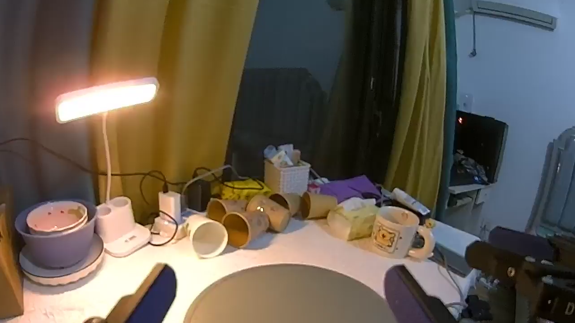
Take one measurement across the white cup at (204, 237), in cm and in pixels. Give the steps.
True size ≈ 7.1 cm
Edges: (190, 240), (227, 234)
Size in pixels = √((227 − 190)² + (240 − 234)²) = 37 px
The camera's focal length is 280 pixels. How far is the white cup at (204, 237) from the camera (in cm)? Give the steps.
Depth = focal length × true size ÷ size in pixels = 280 × 7.1 ÷ 37 = 53.7 cm
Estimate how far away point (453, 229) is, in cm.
67.0
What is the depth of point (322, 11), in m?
1.073
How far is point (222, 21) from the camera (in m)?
0.487
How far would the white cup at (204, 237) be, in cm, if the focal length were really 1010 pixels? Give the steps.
Depth = focal length × true size ÷ size in pixels = 1010 × 7.1 ÷ 37 = 193.8 cm
